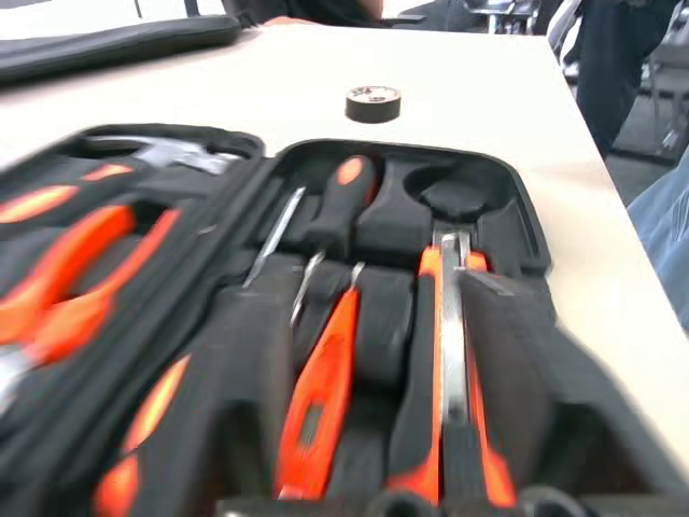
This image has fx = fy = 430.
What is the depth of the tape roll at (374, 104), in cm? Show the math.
Real span ≈ 4.7 cm
Edges: (346, 104), (399, 104)
Span in the image = 399 - 346 = 53 px
Depth = focal length × real span / span in the image = 430 × 4.7 / 53 = 38.1 cm
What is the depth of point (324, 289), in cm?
16.7
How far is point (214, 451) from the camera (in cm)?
6.9
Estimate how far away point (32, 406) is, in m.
0.12
